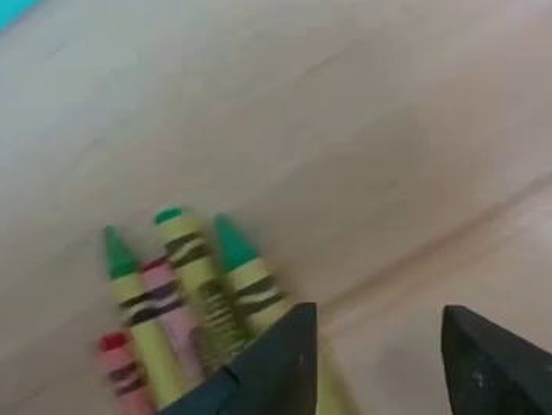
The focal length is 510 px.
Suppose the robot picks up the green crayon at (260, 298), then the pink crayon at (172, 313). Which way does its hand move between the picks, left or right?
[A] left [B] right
A

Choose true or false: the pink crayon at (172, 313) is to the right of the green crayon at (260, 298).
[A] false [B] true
A

